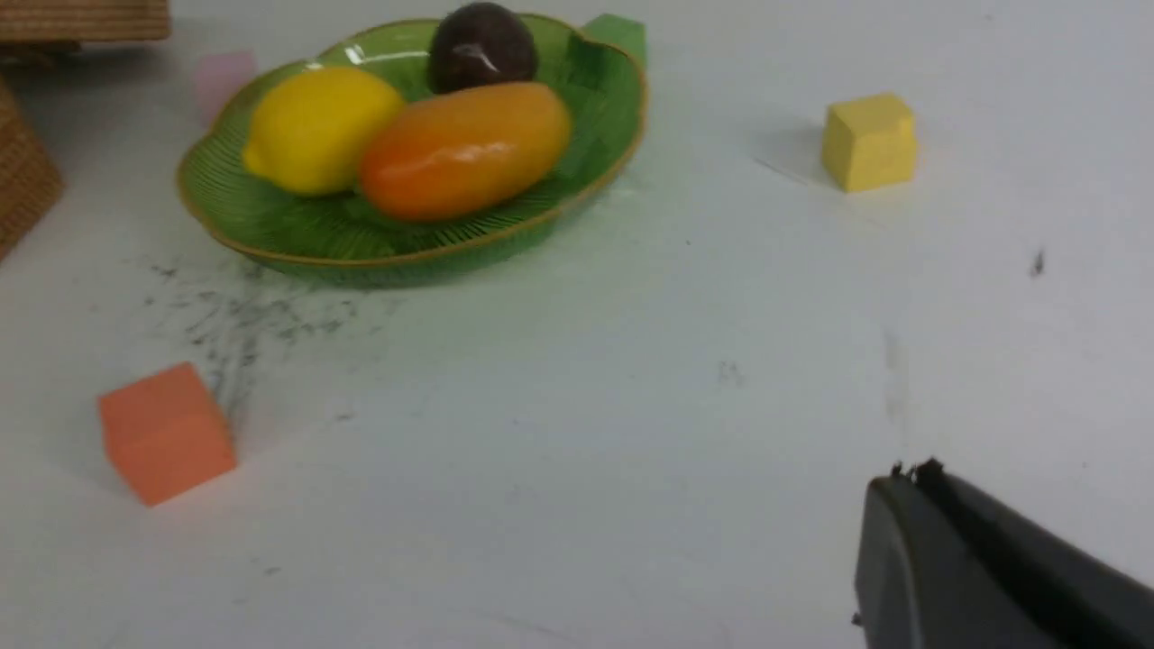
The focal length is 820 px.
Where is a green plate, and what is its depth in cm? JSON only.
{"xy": [322, 240], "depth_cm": 42.5}
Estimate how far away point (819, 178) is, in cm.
42.7
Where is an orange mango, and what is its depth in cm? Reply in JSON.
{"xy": [474, 142], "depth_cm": 38.1}
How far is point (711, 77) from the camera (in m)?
0.514
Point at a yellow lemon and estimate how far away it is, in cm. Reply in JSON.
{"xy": [322, 114], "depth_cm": 40.2}
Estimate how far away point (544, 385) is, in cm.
34.4
